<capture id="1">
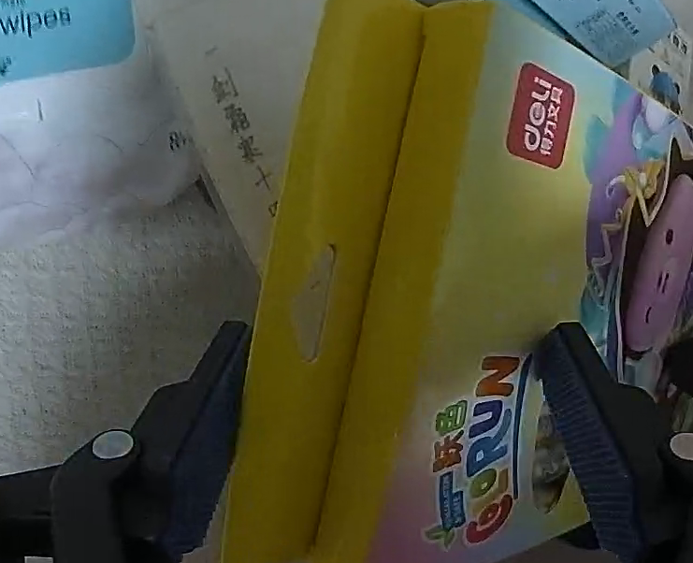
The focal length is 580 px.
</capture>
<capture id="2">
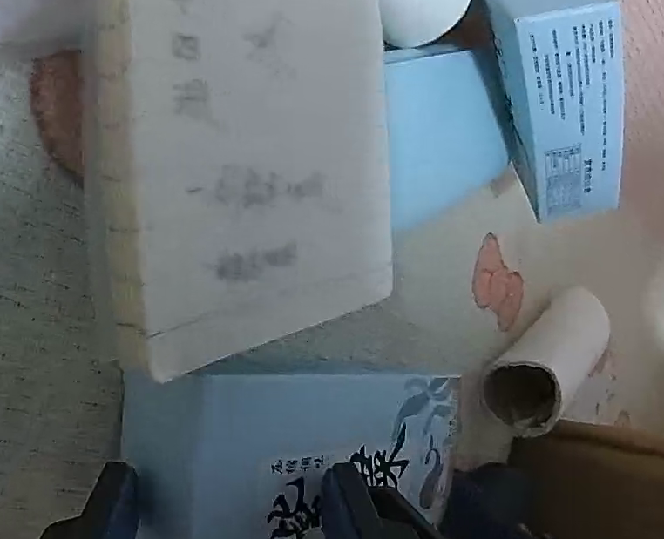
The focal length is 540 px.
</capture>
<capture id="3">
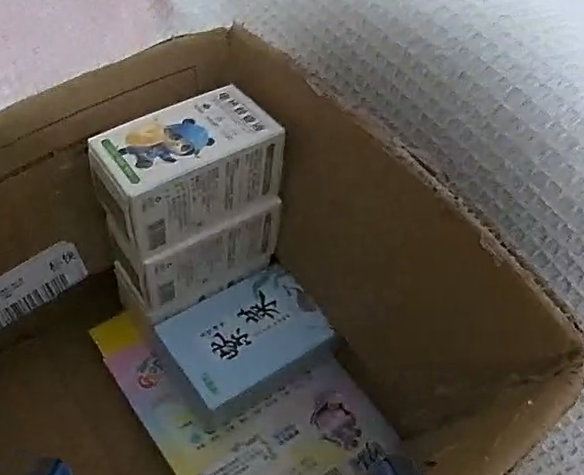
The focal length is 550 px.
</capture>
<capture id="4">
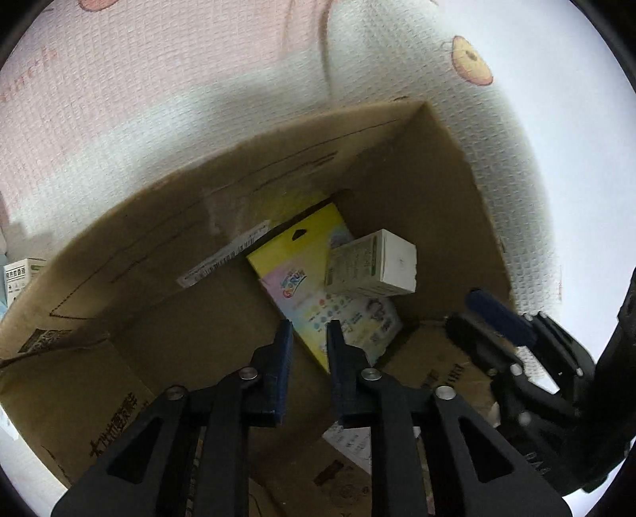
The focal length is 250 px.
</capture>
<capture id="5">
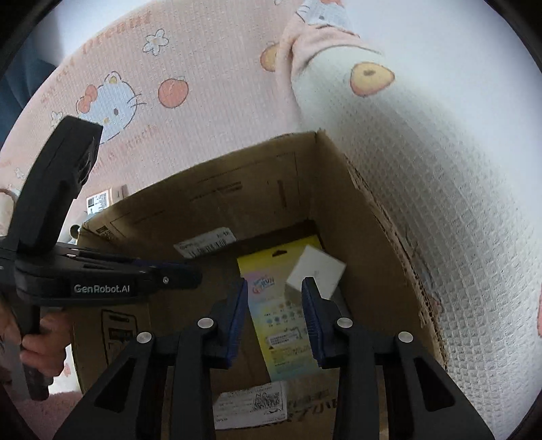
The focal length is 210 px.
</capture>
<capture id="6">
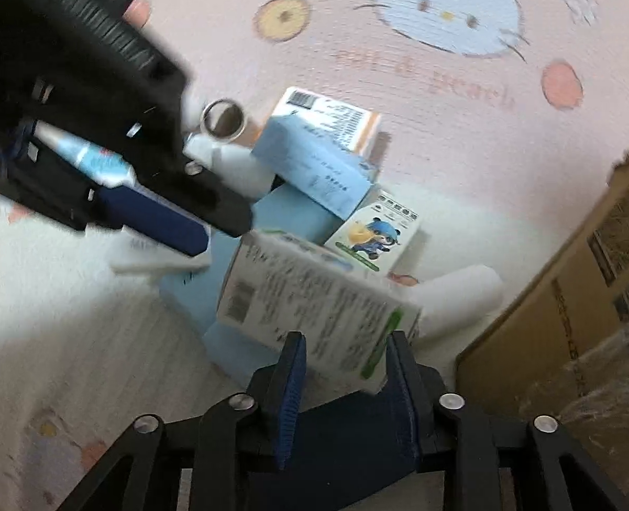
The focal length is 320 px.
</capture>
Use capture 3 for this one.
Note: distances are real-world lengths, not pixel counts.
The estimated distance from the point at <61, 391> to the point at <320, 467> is 16.1cm.
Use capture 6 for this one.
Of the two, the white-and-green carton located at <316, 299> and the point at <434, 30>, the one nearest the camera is the white-and-green carton located at <316, 299>.
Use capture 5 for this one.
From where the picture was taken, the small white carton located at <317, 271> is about 20.8cm away.
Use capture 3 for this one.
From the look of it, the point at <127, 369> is 30.4cm from the camera.
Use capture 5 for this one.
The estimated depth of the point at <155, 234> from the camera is 21.8cm.
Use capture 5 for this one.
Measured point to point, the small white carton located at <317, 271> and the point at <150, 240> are 19.6cm apart.
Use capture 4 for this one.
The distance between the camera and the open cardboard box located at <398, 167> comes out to 19.0cm.
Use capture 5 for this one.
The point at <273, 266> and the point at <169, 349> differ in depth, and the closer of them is the point at <169, 349>.
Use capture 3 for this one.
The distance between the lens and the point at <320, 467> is 28.7cm.
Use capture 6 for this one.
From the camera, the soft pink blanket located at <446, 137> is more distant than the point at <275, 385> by 24.9cm.
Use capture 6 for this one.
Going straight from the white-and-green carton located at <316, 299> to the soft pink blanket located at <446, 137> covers 29.5cm.
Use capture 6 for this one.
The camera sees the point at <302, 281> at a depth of 13.0cm.
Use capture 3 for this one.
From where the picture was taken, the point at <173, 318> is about 29.4cm away.
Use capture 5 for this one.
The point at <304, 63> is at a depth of 22.3cm.
